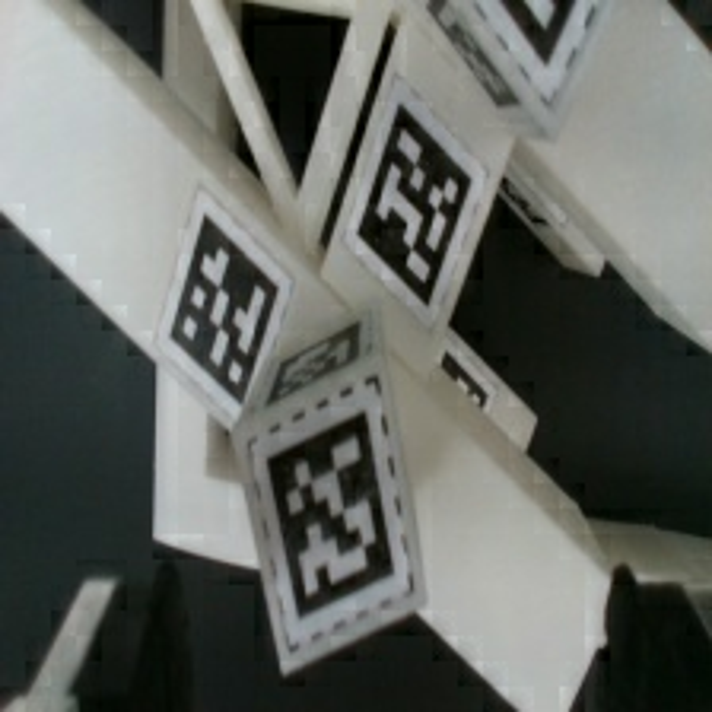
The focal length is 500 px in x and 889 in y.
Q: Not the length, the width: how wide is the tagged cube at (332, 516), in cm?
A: Measured across, the tagged cube at (332, 516) comes to 2.9 cm.
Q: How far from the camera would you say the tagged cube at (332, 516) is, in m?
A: From where the picture was taken, the tagged cube at (332, 516) is about 0.096 m away.
